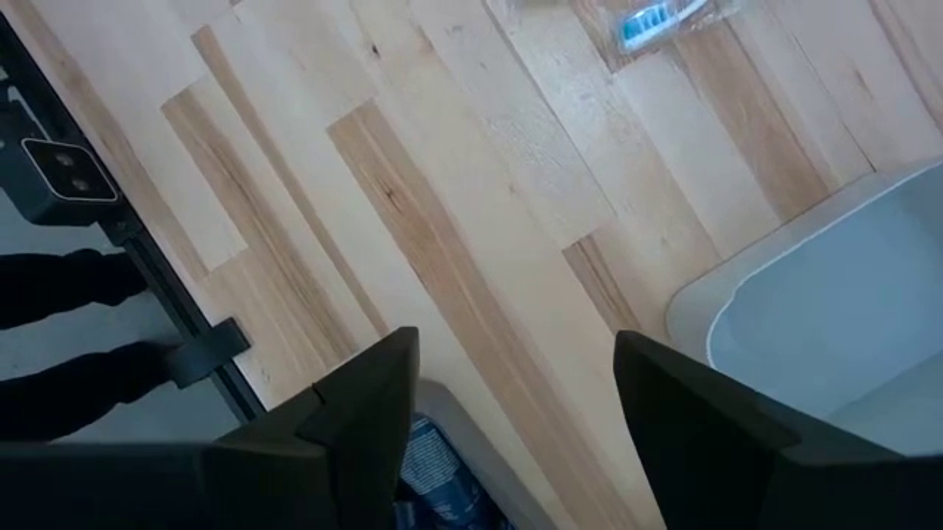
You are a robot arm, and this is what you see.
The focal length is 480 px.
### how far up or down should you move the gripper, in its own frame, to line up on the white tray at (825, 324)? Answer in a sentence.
It's 8.8 centimetres down.

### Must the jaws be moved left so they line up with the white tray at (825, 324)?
no

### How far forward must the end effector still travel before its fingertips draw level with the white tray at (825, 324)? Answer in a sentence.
That'd be 18.2 centimetres.

